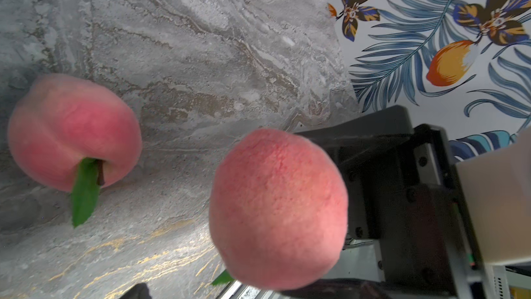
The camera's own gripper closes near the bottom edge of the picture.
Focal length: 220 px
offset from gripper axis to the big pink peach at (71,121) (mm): left: 113, up: 54
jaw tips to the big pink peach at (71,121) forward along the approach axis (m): 0.070
